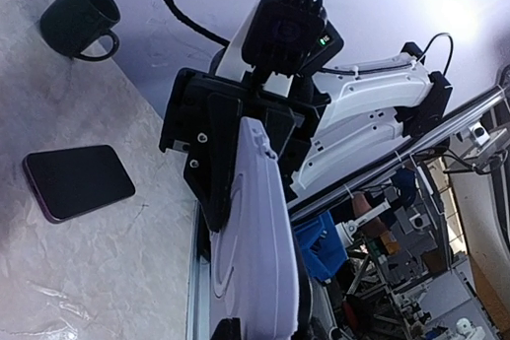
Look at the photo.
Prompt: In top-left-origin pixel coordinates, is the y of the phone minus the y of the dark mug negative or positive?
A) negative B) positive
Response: B

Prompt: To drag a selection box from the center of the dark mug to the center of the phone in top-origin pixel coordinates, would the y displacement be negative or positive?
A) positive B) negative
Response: A

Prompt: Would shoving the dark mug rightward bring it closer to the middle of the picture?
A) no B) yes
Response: B

